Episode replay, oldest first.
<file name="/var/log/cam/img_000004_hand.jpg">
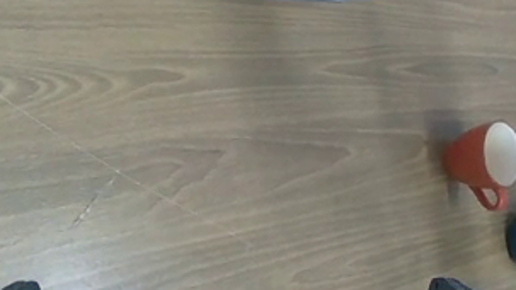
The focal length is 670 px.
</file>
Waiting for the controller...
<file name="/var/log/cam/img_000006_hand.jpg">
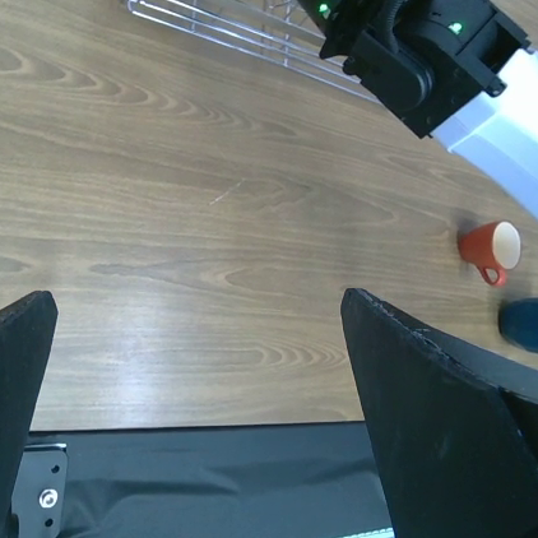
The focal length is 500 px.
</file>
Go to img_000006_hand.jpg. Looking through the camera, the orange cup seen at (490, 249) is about 63.0 cm away.
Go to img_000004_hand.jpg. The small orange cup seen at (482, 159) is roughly 6.7 cm across.
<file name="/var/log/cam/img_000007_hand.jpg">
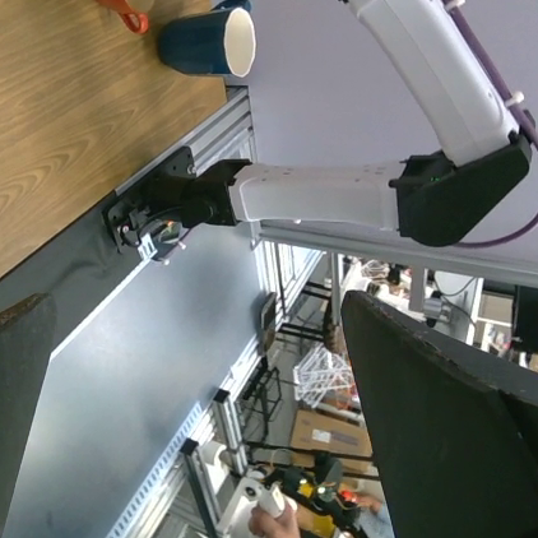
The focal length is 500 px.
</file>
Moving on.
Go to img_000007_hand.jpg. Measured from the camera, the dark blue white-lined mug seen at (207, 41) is 62.0 cm away.
